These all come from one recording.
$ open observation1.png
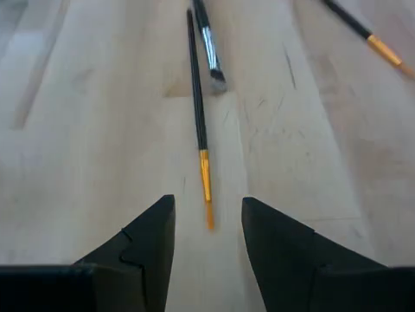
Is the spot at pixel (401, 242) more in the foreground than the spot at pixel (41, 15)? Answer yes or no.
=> Yes.
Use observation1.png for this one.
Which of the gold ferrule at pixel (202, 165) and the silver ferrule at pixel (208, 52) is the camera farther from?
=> The silver ferrule.
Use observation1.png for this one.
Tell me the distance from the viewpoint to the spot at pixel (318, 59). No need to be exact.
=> 17cm.
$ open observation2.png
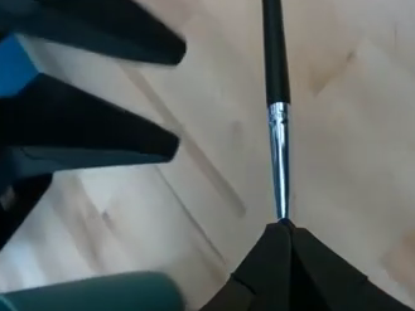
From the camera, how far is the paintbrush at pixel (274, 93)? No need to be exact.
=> 13cm.
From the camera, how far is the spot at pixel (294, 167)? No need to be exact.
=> 25cm.
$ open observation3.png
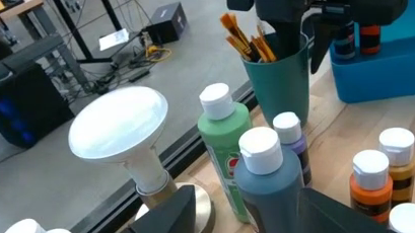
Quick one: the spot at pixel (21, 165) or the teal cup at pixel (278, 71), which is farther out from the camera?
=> The spot at pixel (21, 165).
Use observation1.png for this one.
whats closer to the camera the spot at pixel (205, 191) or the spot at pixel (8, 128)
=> The spot at pixel (205, 191).
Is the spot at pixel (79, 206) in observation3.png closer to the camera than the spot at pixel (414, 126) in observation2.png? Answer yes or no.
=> No.
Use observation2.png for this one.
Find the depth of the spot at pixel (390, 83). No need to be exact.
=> 21cm.
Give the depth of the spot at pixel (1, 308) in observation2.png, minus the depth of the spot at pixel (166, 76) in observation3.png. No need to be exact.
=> -248cm.
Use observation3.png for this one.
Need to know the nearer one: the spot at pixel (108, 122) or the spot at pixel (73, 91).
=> The spot at pixel (108, 122).
